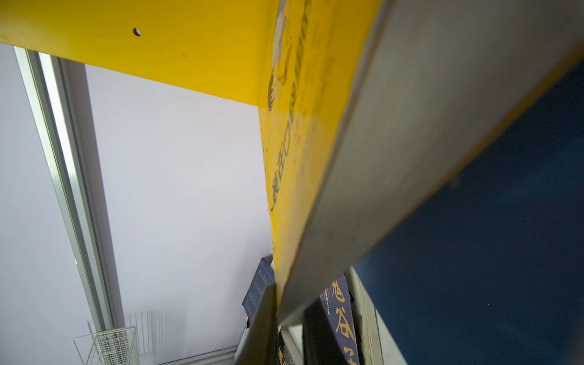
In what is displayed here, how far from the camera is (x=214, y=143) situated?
1.206 feet

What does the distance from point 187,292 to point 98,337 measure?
217 mm

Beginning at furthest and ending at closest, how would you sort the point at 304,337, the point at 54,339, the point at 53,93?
the point at 54,339, the point at 53,93, the point at 304,337

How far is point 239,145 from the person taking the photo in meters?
0.385

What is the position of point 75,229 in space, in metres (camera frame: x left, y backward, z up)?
(0.359, -0.346, -0.083)

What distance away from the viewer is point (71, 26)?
0.567ft

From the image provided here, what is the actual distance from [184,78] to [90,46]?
0.249 ft

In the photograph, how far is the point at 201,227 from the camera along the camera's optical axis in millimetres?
463

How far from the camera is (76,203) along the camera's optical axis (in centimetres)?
32.6

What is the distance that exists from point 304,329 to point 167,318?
750 millimetres

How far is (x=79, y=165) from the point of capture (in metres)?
0.303

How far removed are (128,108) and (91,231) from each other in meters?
0.225

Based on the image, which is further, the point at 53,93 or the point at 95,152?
the point at 95,152

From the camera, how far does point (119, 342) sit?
56.0 cm

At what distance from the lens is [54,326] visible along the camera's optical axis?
0.482 metres

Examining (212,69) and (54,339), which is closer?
(212,69)

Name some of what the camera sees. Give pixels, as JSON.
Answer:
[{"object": "blue board", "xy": [505, 236]}, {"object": "book", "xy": [300, 142]}]

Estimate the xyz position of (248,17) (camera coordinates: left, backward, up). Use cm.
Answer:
(4.0, -20.2, 14.6)
